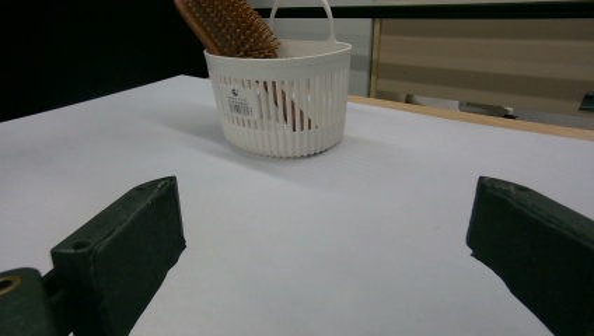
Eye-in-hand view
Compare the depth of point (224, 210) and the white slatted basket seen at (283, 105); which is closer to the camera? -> Point (224, 210).
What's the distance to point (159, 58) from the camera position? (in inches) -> 39.5 in.
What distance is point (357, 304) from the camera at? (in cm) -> 16.7 cm.
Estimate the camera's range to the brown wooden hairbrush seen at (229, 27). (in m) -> 0.323 m.
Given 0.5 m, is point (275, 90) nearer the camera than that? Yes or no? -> Yes.
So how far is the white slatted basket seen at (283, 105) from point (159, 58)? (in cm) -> 89.7 cm.
